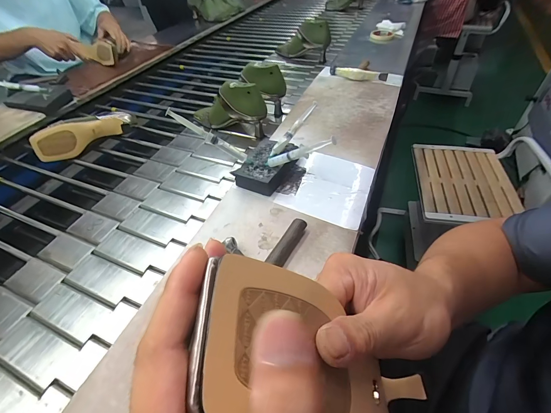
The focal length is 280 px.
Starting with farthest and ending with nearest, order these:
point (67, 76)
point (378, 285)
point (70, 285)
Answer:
point (67, 76) > point (70, 285) > point (378, 285)

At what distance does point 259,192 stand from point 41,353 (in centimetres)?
40.6

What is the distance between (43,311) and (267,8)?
2.116m

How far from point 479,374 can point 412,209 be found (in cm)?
90.4

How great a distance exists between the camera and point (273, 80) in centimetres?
77.7

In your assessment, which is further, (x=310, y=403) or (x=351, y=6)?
(x=351, y=6)

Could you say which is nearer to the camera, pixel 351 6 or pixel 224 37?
pixel 224 37

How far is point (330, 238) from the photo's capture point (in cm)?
45.8

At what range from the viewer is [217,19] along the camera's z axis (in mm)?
1619

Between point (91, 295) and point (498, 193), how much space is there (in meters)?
1.089

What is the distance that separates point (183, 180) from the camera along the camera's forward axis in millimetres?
663

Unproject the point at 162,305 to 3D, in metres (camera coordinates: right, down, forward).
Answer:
(-0.047, 0.041, 0.118)

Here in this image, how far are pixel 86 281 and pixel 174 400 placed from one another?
485mm

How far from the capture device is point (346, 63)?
1015 millimetres

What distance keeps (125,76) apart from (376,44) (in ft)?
3.220

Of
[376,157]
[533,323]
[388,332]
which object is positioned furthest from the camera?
[376,157]

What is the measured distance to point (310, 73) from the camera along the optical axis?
1.058 meters

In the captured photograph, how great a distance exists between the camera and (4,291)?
1.587 feet

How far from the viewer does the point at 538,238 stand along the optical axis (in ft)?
0.981

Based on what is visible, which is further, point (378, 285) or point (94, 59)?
point (94, 59)

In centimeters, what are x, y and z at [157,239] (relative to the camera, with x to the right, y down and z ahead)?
(-22.6, 6.3, 54.5)

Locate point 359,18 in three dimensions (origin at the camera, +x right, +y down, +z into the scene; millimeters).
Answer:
(487, -1086, 1642)

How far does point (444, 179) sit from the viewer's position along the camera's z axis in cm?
93.6
